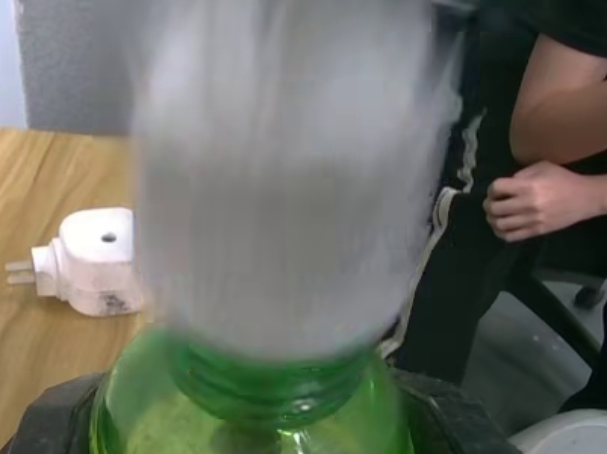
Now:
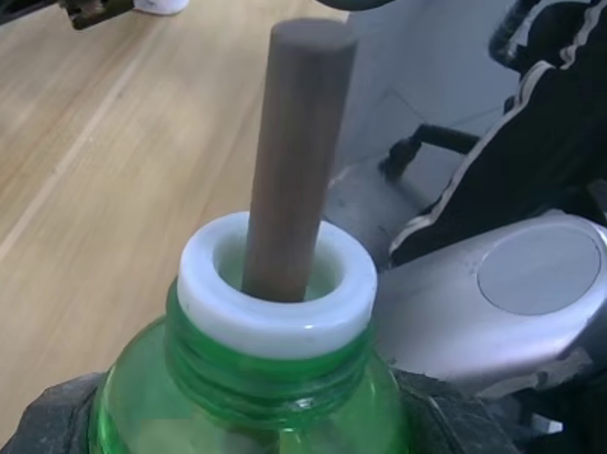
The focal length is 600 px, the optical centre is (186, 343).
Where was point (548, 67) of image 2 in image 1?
[455, 188]
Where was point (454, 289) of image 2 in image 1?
out of view
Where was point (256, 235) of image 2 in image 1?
moved
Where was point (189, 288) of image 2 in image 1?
moved
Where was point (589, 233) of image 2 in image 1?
out of view
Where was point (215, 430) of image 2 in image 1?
moved
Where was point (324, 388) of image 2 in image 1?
on the gripper
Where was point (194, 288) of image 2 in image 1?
moved
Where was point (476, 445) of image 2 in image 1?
on the gripper
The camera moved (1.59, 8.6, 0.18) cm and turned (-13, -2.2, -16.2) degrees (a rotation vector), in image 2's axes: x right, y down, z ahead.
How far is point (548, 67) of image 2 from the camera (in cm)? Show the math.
In image 1: (455, 188)
Lens distortion: too large to triangulate
Estimated depth ≈ 85.7 cm
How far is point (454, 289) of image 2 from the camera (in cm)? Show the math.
In image 1: out of view, so can't triangulate
Estimated depth ≈ 29.7 cm
